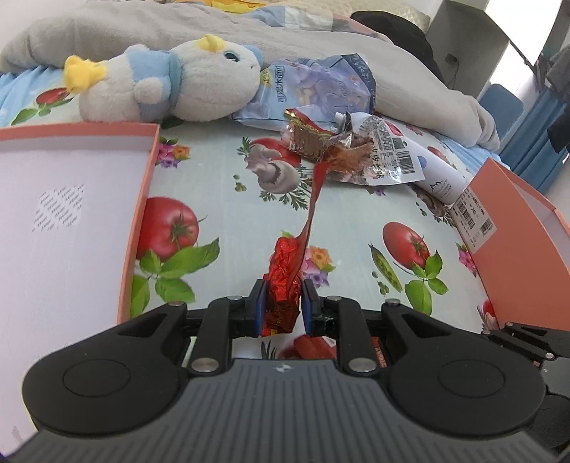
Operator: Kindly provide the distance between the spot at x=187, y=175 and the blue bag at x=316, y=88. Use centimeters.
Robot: The distance is about 24.2 centimetres.
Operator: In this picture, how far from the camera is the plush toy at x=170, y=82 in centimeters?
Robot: Around 23.6 centimetres.
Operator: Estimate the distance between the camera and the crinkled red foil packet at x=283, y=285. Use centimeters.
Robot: Roughly 13.5 centimetres from the viewpoint.
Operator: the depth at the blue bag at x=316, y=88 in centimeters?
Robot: 36.4 centimetres, roughly.
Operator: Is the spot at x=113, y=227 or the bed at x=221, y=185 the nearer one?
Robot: The spot at x=113, y=227 is nearer the lens.
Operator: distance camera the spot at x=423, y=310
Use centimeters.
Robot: Approximately 22.2 centimetres.
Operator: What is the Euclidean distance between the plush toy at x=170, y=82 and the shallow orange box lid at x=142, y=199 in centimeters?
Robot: Estimated: 14.6 centimetres.
